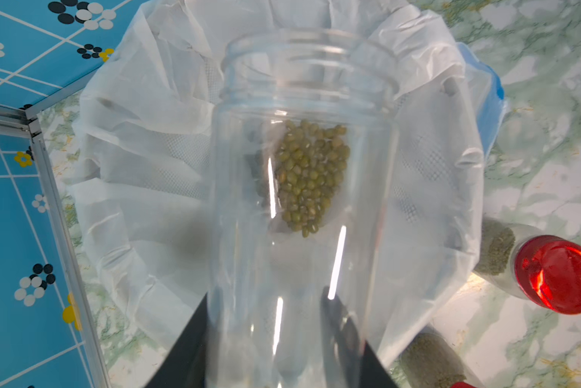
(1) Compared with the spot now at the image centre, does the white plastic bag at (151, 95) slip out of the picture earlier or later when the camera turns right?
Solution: earlier
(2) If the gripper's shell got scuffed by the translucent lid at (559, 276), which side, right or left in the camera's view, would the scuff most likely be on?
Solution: right
